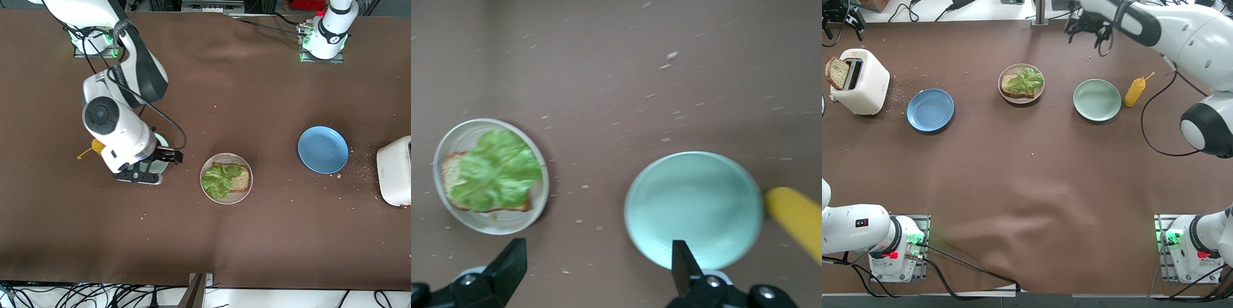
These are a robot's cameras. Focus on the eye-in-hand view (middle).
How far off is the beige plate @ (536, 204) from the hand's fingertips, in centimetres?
28.7
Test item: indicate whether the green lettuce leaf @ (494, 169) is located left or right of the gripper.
left
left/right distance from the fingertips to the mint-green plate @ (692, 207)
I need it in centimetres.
13.3 right
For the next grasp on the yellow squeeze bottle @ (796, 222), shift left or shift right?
right
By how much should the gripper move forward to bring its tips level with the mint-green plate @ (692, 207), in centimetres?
22.7
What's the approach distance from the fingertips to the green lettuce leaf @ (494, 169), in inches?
9.7
